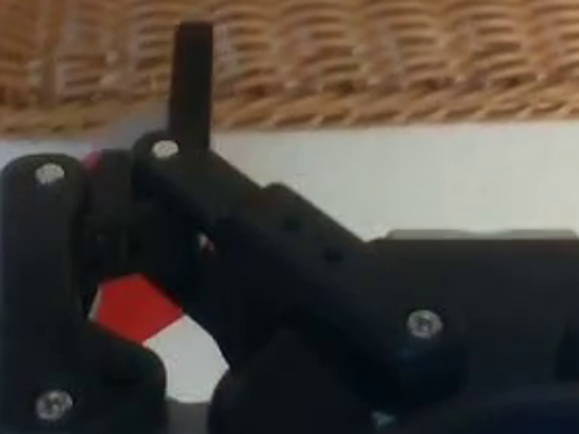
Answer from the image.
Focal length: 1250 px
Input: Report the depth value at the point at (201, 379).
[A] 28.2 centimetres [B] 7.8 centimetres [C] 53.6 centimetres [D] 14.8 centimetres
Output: C
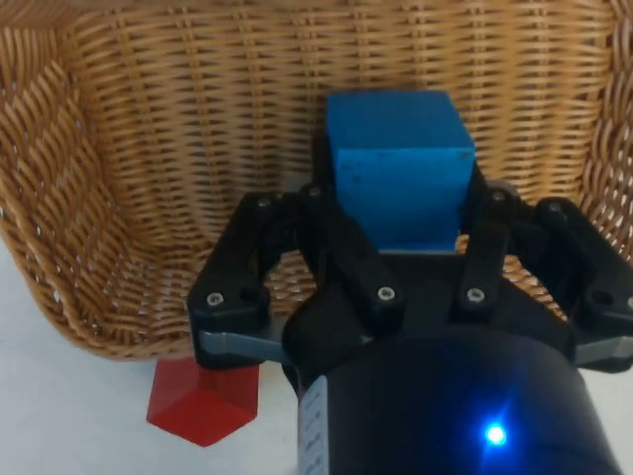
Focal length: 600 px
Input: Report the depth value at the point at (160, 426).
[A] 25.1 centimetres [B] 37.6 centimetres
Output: B
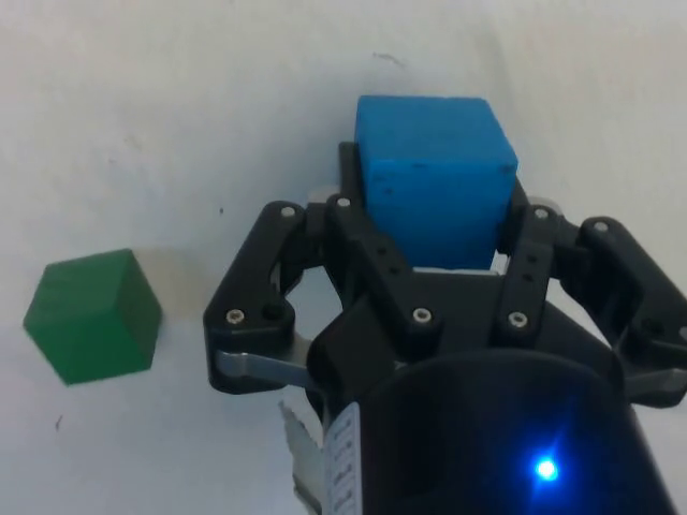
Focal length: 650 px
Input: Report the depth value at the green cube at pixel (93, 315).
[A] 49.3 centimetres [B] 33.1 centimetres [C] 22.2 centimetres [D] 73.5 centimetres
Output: B
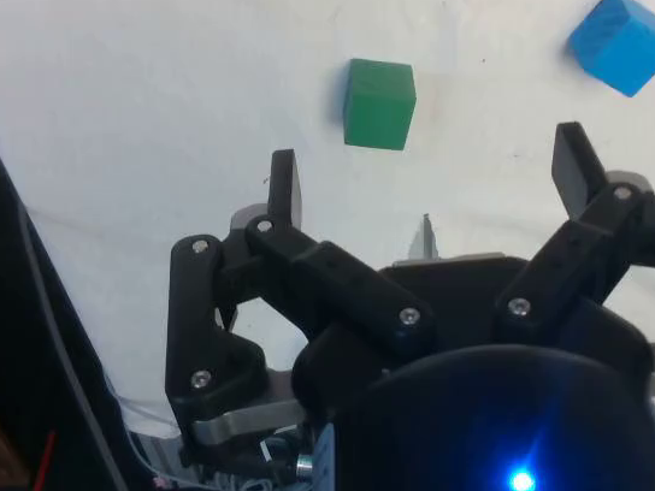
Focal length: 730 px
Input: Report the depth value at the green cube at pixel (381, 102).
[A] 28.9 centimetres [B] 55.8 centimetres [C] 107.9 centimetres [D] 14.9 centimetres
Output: B
